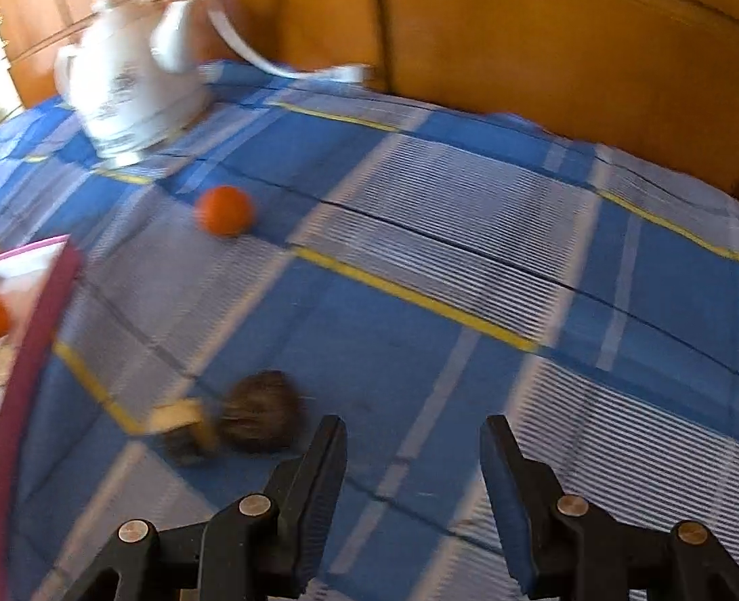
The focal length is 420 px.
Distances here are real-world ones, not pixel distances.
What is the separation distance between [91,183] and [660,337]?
55.0 centimetres

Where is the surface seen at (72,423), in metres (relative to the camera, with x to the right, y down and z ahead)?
(-0.191, 0.074, 0.207)

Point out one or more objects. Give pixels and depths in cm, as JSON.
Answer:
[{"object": "brown husk", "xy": [257, 411], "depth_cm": 18.8}, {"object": "orange", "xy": [225, 209], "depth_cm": 26.9}, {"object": "pale chunk", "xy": [183, 429], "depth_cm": 17.7}]

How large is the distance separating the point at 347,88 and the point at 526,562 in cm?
45.6

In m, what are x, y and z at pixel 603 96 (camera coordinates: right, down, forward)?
(0.205, -0.187, 0.298)

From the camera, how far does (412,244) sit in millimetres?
268

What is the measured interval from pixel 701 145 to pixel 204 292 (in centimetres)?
43.0

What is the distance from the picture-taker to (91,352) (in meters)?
0.23

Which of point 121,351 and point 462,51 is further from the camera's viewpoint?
point 462,51

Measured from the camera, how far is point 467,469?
0.18 m

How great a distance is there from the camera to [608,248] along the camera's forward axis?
248mm

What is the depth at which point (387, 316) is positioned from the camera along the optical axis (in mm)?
240

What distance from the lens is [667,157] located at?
300 millimetres

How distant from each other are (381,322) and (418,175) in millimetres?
135

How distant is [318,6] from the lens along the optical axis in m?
0.37

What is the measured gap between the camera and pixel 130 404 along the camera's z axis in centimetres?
22.0

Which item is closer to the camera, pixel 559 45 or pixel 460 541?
pixel 460 541

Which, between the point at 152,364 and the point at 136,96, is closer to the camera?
the point at 152,364
